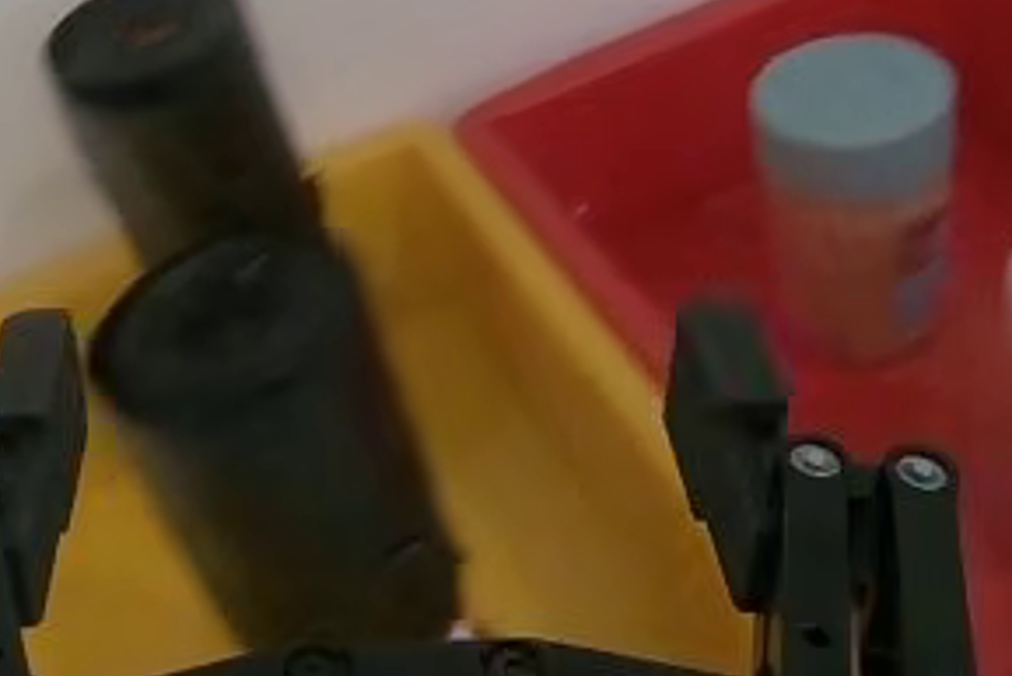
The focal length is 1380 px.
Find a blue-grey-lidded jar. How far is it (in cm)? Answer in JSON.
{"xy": [849, 106], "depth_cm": 36.7}
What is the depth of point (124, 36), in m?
0.316
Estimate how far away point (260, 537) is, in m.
0.225
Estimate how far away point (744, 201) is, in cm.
46.8
